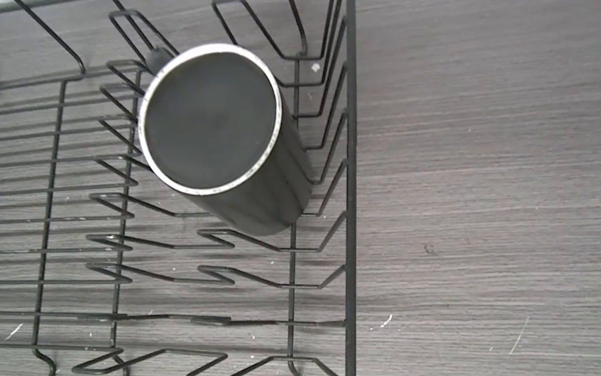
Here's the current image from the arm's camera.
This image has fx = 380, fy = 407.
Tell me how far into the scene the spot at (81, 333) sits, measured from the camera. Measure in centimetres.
33.5

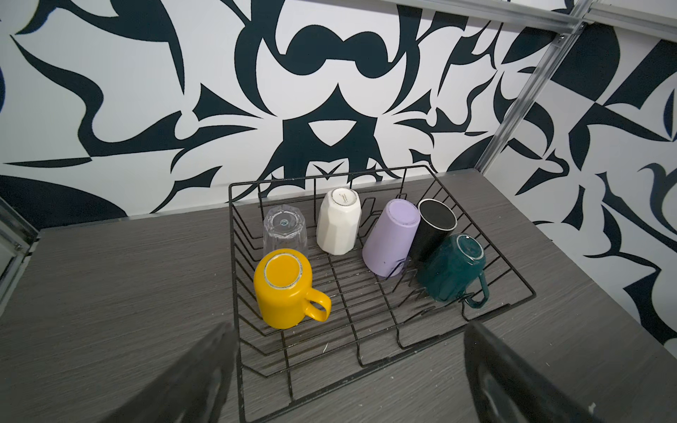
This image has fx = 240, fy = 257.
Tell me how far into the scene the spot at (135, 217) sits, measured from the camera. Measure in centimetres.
48.2

